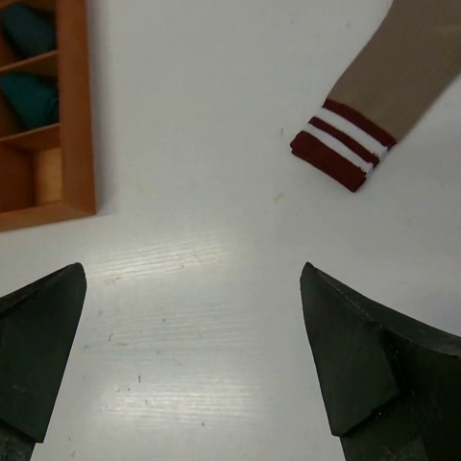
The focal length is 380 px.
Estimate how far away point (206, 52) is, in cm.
40.0
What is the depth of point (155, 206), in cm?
39.3
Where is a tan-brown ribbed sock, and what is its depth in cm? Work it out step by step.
Pixel: (425, 40)
Edges: (364, 48), (427, 107)
Span in pixels = √((427 - 364)² + (107 - 48)²) = 86 px
Real span ≈ 8.1 cm
Depth = focal length · real span / span in pixels = 380 · 8.1 / 86 = 35.8 cm
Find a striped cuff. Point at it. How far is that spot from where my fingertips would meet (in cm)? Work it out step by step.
Where the fingertips would meet: pixel (191, 275), depth ≈ 14.9 cm
Striped cuff: pixel (341, 143), depth ≈ 34.1 cm
Ahead = object depth - fingertip depth = 34.1 - 14.9 = 19.2 cm
Right of the fingertips ≈ 12.9 cm
Down from the fingertips ≈ -9.5 cm
Straight-line distance = √(ahead² + right² + down²) = √(19.2² + 12.9² + (-9.5)²) = 25.0 cm
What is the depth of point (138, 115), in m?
0.415
